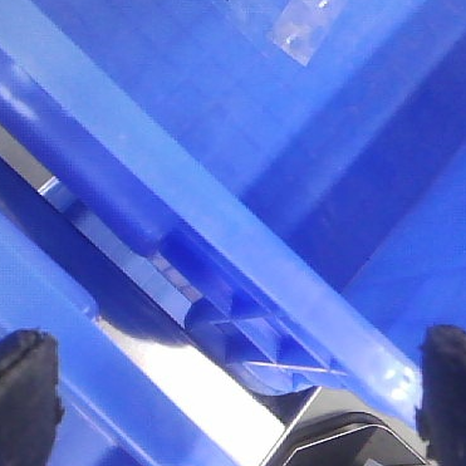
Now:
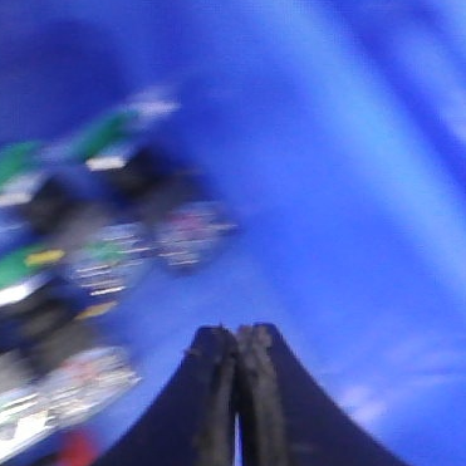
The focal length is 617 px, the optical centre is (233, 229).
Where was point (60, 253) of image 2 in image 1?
out of view
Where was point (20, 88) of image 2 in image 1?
out of view
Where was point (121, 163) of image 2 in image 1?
out of view
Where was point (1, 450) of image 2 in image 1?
out of view
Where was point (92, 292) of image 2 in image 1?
out of view
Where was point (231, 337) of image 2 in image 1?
on the gripper
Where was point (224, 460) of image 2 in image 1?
on the gripper
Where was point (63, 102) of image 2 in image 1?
out of view
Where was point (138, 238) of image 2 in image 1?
out of view
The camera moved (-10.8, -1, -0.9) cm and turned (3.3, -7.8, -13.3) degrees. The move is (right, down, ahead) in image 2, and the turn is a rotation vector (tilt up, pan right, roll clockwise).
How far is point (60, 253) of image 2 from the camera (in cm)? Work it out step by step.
In image 1: out of view, so can't triangulate
Depth: about 25.8 cm
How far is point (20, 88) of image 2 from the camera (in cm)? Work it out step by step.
In image 1: out of view, so can't triangulate
Depth: about 28.9 cm
